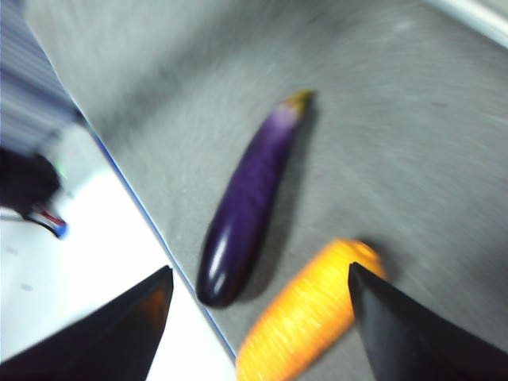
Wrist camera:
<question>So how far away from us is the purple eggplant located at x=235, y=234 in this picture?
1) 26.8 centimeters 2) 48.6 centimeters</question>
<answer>1)</answer>
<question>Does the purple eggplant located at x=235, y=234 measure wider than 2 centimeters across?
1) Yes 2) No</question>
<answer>1)</answer>
